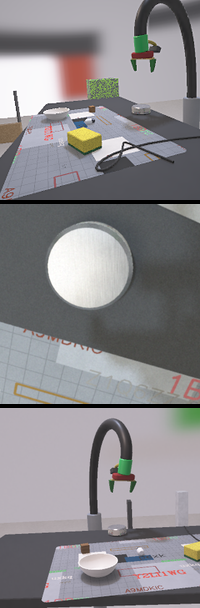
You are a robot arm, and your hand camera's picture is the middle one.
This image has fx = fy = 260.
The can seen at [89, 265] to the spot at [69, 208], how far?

About 6.6 cm, straight-line.

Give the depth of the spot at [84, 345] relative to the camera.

I'd say 31.3 cm.

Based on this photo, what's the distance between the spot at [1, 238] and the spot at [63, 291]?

Around 9.4 cm, point to point.

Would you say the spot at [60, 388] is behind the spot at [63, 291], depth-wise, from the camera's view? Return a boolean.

true

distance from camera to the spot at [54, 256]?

I'd say 24.2 cm.

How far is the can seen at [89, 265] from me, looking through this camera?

Estimated at 24.2 cm.

